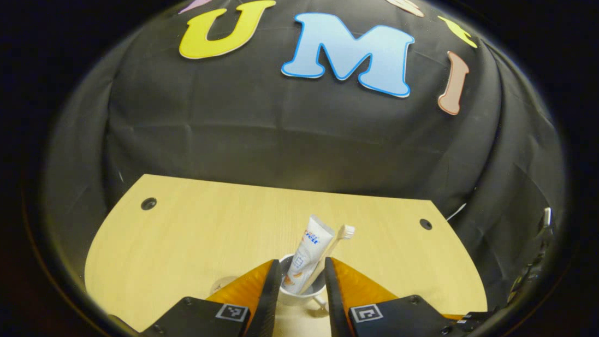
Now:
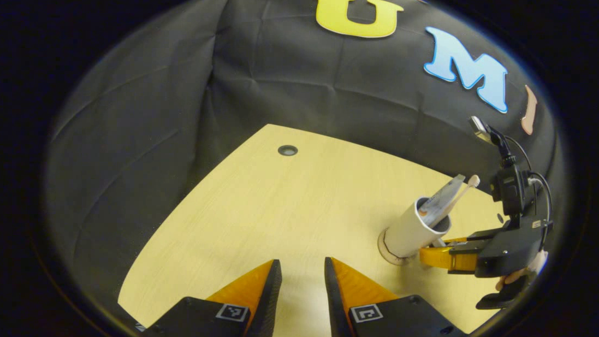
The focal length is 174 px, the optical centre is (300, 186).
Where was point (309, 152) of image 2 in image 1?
[166, 202]
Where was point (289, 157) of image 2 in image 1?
[147, 211]
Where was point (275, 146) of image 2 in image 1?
[140, 201]
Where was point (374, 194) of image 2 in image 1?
[216, 242]
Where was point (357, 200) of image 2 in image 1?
[194, 252]
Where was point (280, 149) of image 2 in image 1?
[144, 204]
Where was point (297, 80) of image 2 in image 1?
[160, 123]
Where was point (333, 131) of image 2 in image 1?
[199, 170]
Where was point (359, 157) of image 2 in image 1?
[213, 198]
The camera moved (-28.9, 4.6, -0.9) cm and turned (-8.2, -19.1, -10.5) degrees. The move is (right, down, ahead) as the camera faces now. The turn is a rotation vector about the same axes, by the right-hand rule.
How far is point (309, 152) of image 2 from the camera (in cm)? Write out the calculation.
Match in image 1: (166, 202)
Lens distortion: too large to triangulate
Depth by eye ≈ 55.5 cm
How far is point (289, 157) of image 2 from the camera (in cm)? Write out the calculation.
Match in image 1: (147, 211)
Lens distortion: too large to triangulate
Depth by eye ≈ 52.9 cm
